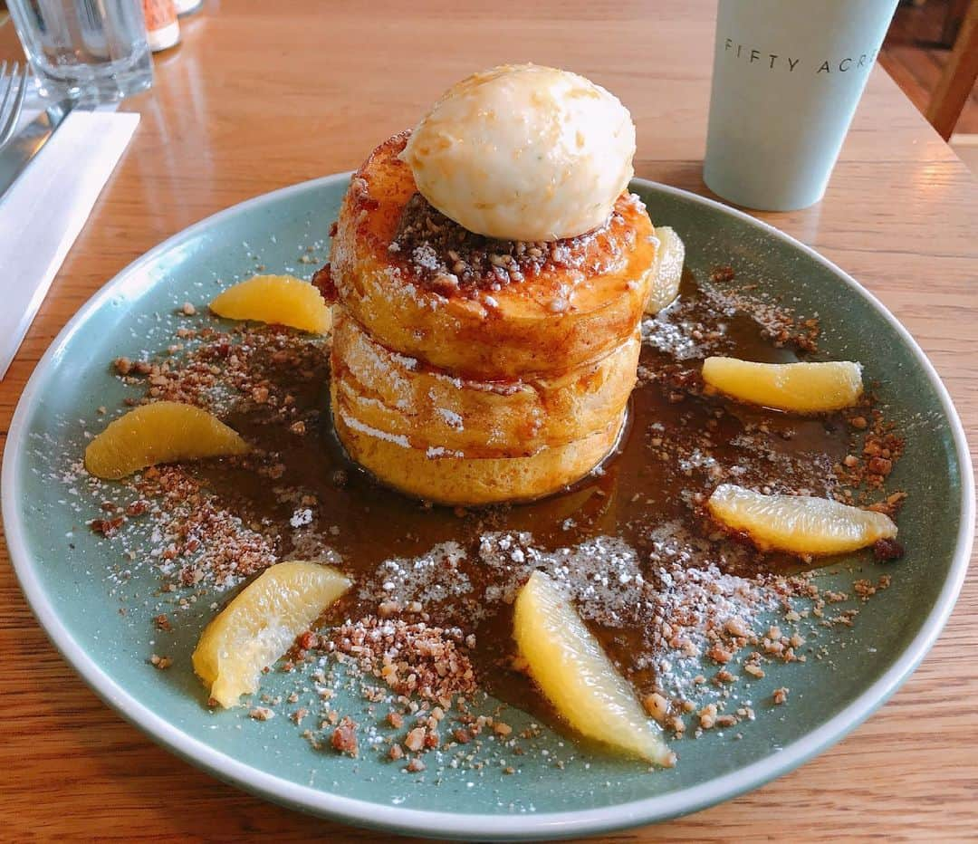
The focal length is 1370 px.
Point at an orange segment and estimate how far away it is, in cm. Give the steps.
Position in the image: (580, 673)
Edge pixels: (520, 590), (656, 762)
Apparent size = √((656 − 520)² + (762 − 590)²) = 219 px
Actual size ≈ 5.7 cm
Depth = focal length × actual size ÷ apparent size = 1370 × 5.7 ÷ 219 = 35.7 cm
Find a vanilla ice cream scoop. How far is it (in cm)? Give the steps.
Position in the image: (524, 153)
Edge pixels: (401, 155), (634, 150)
Apparent size = √((634 − 401)² + (155 − 150)²) = 233 px
Actual size ≈ 6.3 cm
Depth = focal length × actual size ÷ apparent size = 1370 × 6.3 ÷ 233 = 37.0 cm
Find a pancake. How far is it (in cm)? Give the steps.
Position in the image: (479, 341)
Edge pixels: (324, 268), (623, 415)
Apparent size = √((623 − 324)² + (415 − 268)²) = 333 px
Actual size ≈ 9.7 cm
Depth = focal length × actual size ÷ apparent size = 1370 × 9.7 ÷ 333 = 39.9 cm
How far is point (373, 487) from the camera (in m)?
0.423
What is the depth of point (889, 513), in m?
0.399
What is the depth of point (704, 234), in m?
0.500
